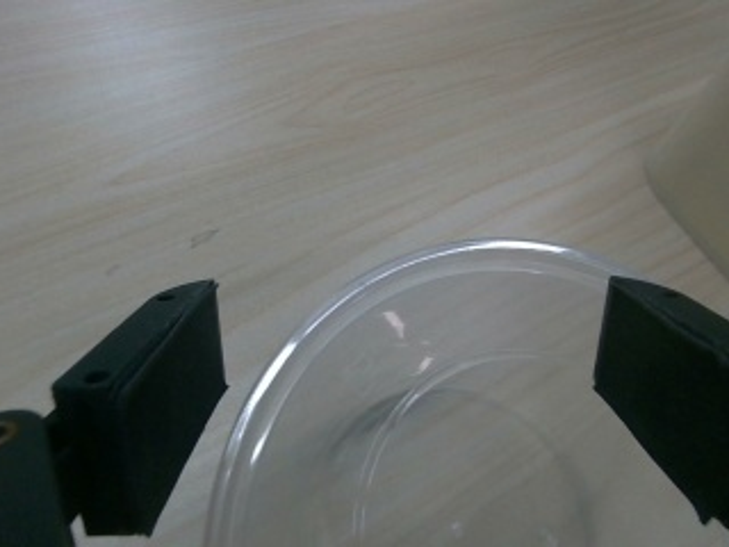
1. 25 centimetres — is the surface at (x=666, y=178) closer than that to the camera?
yes
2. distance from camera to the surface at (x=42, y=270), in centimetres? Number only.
17.1
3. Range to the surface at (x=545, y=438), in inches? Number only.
6.3
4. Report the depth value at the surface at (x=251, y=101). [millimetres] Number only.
214
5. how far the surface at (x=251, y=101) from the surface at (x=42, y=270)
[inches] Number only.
4.1
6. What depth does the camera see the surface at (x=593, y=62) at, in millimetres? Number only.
246
